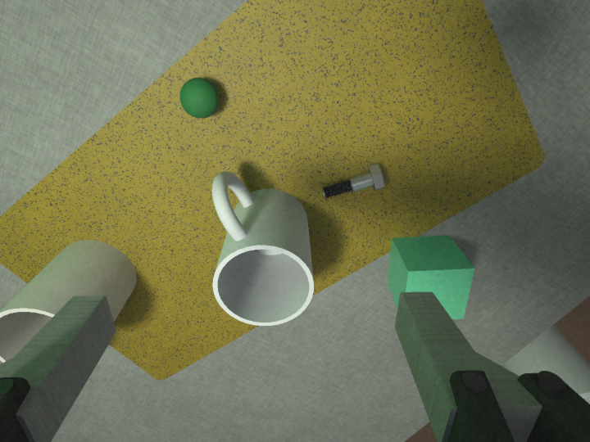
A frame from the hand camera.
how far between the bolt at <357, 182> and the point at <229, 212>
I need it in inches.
It comes to 4.2 inches.
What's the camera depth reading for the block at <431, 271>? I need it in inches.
Looks like 10.9 inches.
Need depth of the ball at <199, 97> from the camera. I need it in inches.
The ball at <199, 97> sits about 9.4 inches away.
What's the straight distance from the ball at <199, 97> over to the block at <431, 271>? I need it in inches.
It comes to 8.2 inches.
